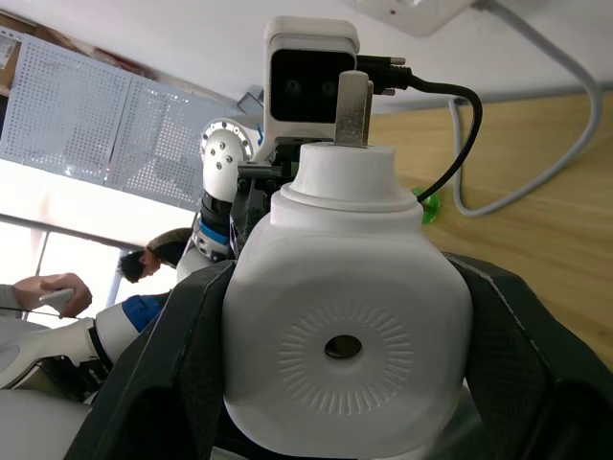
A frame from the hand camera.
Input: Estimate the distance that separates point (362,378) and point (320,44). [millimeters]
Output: 153 millimetres
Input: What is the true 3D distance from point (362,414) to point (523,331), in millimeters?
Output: 43 millimetres
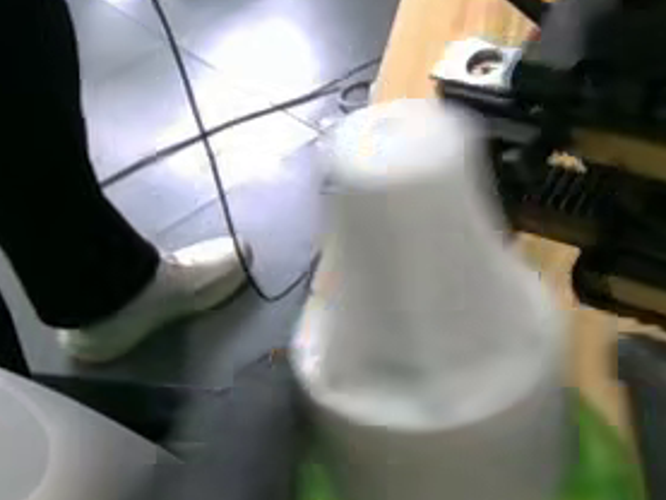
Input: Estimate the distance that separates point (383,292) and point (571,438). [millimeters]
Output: 30 millimetres
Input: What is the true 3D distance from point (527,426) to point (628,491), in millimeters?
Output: 22 millimetres
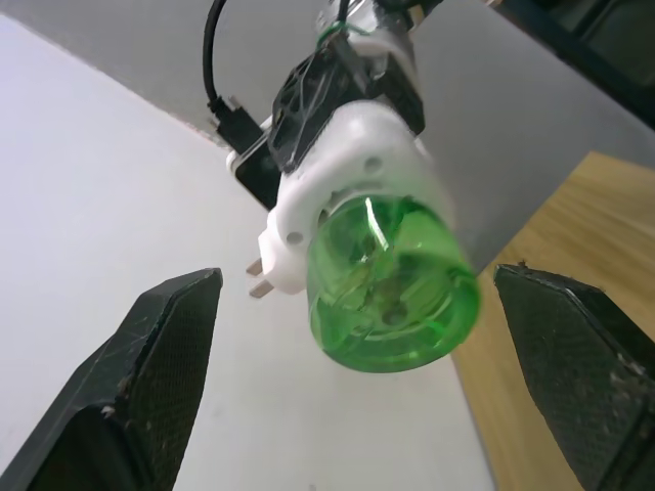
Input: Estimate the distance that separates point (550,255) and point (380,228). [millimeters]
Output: 429 millimetres
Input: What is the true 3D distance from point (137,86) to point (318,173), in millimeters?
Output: 618 millimetres
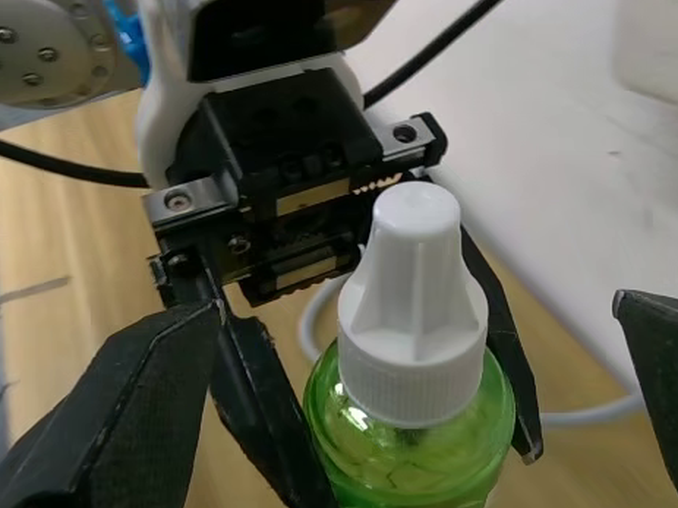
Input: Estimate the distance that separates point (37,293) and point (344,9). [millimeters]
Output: 356 millimetres
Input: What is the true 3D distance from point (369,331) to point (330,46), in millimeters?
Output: 69 millimetres
